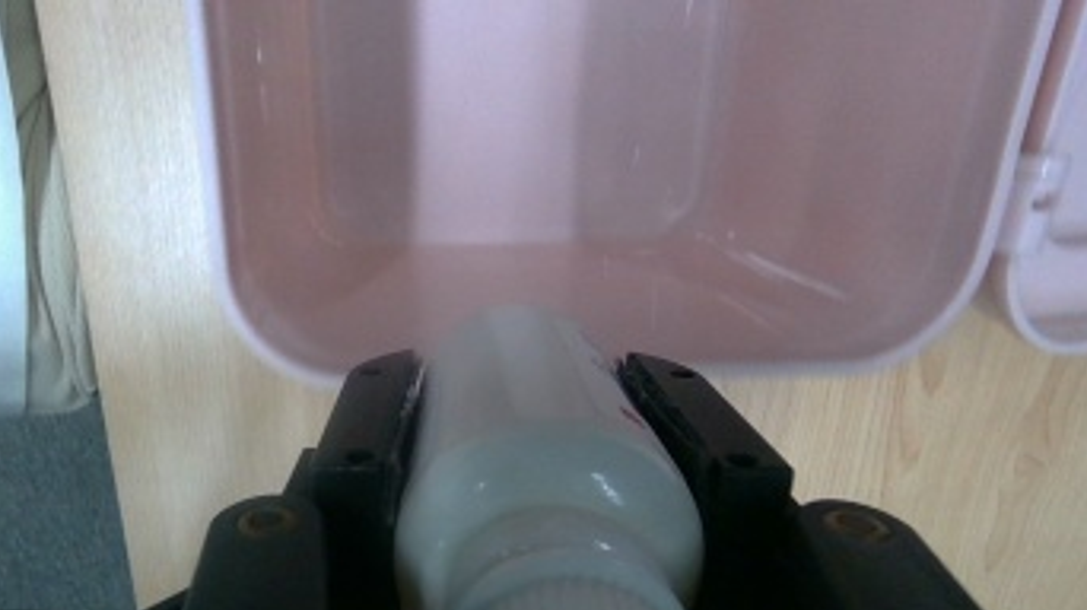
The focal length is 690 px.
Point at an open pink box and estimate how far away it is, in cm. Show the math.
Position in the image: (255, 319)
Edge pixels: (220, 189), (1009, 189)
Size in pixels = 1009 - 220 = 789 px
True size ≈ 15.8 cm
Depth = focal length · true size / size in pixels = 690 · 15.8 / 789 = 13.8 cm
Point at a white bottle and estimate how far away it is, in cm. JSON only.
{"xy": [541, 478], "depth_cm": 7.1}
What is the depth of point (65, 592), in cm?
101.4
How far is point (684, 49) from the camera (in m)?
0.236
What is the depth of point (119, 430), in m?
0.277
